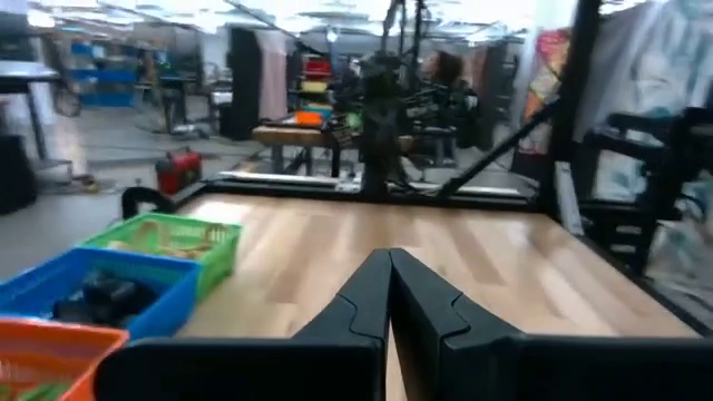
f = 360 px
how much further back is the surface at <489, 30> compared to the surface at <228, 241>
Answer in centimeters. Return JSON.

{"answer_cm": 411.0}

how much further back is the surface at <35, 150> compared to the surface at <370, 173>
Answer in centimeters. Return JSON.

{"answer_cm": 290.1}

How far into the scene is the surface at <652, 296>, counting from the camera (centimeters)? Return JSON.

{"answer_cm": 46.4}

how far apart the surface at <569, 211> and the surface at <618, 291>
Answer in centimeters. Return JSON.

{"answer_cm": 24.3}

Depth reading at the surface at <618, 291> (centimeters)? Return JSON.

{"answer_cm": 47.4}

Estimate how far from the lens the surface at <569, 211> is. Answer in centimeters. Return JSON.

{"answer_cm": 68.6}

